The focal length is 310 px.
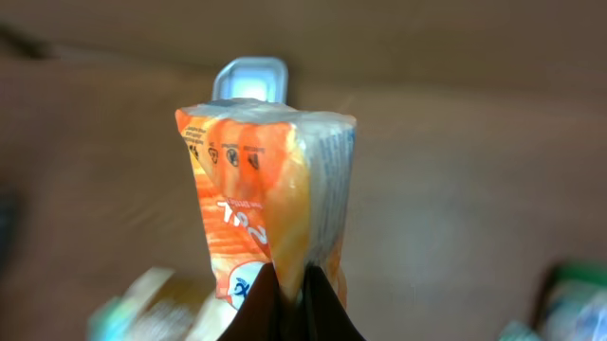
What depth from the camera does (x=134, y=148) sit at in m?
0.51

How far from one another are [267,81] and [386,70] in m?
0.17

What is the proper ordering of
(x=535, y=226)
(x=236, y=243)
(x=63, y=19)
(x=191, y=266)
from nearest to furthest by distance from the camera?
(x=236, y=243) → (x=535, y=226) → (x=191, y=266) → (x=63, y=19)

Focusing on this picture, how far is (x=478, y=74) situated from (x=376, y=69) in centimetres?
12.8

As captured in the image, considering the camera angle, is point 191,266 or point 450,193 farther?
point 191,266

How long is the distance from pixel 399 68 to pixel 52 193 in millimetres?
592

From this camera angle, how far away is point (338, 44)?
15.54 inches

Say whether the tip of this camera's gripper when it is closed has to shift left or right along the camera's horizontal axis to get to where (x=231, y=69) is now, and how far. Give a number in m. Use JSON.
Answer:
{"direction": "left", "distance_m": 0.090}

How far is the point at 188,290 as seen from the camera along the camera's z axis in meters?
0.40

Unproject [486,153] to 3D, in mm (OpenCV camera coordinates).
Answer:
(233, -19, 386)

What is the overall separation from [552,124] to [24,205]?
0.81 meters

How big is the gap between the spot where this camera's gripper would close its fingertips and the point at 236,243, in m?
0.02

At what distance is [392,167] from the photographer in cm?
40.7

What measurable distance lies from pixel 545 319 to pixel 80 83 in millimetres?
786

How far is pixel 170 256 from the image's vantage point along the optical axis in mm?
438

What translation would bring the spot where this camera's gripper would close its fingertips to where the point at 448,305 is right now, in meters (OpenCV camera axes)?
(0.167, 0.120, 0.252)

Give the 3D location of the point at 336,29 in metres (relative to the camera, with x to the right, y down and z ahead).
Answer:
(0.043, -0.168, 0.371)

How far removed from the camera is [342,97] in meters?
0.45

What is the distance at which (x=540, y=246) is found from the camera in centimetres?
34.4

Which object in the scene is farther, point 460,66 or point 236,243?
point 460,66

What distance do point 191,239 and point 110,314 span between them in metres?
0.14

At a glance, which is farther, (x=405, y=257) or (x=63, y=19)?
(x=63, y=19)

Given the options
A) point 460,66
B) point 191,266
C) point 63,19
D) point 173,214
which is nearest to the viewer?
point 460,66

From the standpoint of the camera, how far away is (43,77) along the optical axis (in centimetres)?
61.4

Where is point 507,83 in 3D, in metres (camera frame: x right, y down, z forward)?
(0.264, -0.109, 0.389)

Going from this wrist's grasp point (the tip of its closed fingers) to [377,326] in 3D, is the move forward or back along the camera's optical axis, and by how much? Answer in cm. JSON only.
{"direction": "forward", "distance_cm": 26.1}

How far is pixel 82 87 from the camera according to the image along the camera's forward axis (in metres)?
0.58
